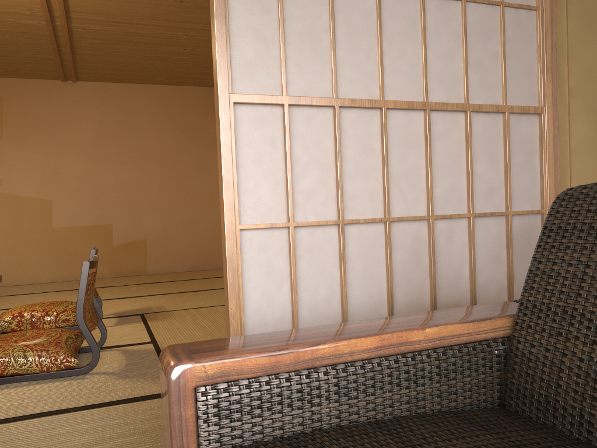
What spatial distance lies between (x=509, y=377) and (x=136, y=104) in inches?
261

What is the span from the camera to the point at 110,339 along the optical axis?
3187 millimetres

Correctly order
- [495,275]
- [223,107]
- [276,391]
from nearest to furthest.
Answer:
1. [276,391]
2. [223,107]
3. [495,275]

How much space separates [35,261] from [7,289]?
513 millimetres

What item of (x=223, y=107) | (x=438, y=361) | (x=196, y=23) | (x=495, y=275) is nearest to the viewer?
(x=438, y=361)

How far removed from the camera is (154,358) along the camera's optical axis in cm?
272

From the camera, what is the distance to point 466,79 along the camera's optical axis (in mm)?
1416

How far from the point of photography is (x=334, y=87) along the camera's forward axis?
4.18 ft

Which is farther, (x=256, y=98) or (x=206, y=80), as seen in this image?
(x=206, y=80)

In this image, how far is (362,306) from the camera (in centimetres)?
256

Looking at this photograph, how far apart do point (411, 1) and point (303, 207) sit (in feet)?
4.86

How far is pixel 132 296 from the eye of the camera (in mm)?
4950

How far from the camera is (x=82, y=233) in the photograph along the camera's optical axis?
21.5 ft

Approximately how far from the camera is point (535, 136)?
3.41 metres

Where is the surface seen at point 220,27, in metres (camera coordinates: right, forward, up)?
(-0.17, 1.16, 0.46)

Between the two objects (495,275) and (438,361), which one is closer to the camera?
(438,361)

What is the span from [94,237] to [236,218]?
19.5ft

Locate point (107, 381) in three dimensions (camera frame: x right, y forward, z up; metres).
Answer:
(-0.87, 2.36, -0.67)

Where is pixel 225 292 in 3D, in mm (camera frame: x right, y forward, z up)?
(-168, 1200, -135)

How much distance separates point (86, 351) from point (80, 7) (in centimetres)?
294

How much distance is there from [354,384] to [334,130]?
670 millimetres

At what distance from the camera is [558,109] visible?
4.91ft

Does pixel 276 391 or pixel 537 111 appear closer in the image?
pixel 276 391
